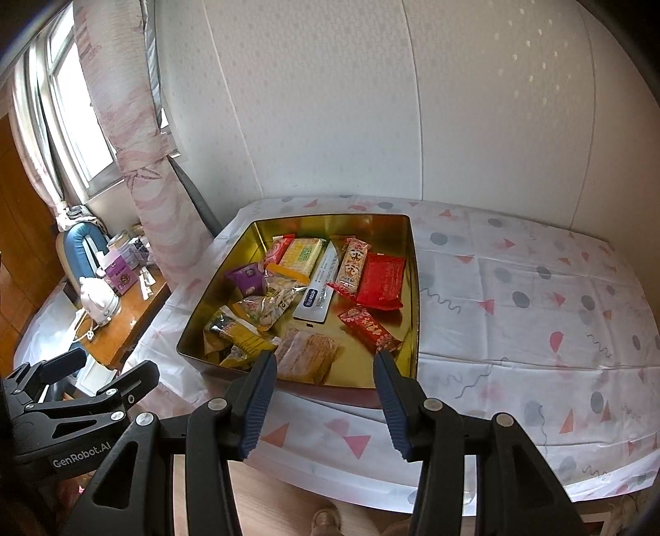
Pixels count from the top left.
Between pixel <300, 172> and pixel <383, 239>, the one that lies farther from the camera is pixel <300, 172>.
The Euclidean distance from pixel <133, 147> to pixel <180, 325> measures 38.2 cm.
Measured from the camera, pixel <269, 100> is 42.1 cm away.
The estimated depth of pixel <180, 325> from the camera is 36.1 cm.
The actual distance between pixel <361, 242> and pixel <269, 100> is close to 37.0 cm.
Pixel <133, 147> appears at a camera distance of 34.8 cm.
